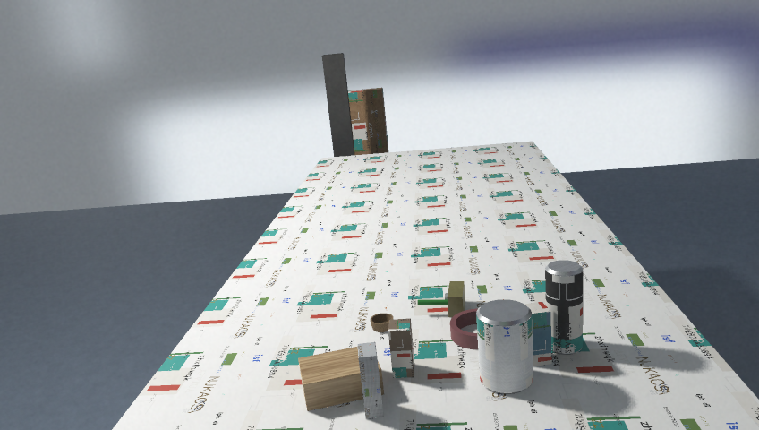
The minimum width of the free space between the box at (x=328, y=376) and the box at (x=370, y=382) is 0.3in.
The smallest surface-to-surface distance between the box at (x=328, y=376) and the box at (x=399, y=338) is 0.8in.
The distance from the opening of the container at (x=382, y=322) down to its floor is 0.5in.
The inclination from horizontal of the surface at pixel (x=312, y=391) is 90°.
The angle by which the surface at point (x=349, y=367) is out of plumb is 90°.
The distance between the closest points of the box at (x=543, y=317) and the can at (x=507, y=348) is 0.6in.
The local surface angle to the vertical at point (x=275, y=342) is 90°.
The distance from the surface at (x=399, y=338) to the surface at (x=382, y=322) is 7.2in.
